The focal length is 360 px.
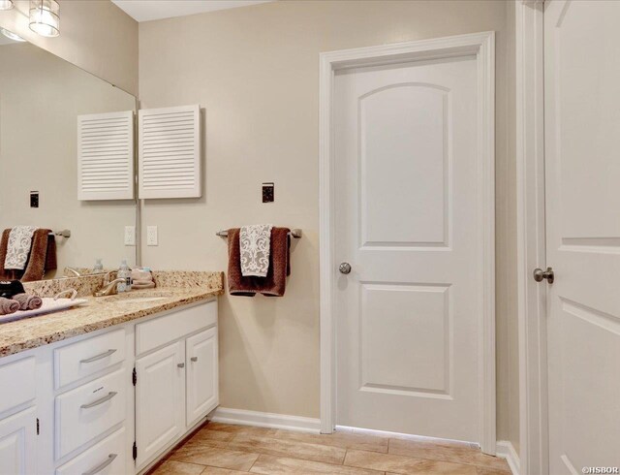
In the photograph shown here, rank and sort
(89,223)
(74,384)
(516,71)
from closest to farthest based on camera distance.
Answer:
(74,384) → (516,71) → (89,223)

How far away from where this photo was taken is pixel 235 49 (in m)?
2.24

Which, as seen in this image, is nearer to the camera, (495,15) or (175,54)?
(495,15)

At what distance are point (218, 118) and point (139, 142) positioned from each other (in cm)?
55

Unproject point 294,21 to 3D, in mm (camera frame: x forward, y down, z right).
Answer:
(2139, -1272, -89)

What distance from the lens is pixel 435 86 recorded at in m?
2.00

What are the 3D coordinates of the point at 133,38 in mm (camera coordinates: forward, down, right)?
(2359, -1296, -1151)

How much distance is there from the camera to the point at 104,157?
2.16 metres

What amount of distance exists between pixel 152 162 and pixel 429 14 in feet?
6.01

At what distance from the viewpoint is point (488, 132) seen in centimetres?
186

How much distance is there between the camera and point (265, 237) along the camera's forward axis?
203 centimetres

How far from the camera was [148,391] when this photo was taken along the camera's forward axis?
5.43 ft

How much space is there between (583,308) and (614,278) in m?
0.22

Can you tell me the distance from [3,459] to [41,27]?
5.92ft

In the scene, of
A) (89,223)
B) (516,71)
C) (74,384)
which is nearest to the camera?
(74,384)

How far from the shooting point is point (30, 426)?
114cm

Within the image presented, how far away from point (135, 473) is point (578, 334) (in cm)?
186

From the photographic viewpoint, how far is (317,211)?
209cm

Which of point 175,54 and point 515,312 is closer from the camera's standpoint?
point 515,312

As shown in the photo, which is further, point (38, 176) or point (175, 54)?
point (175, 54)

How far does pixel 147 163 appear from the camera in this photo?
2.32m

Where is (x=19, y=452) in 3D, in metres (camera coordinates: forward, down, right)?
(1.10, 0.65, -0.88)

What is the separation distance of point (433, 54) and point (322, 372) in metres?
1.87
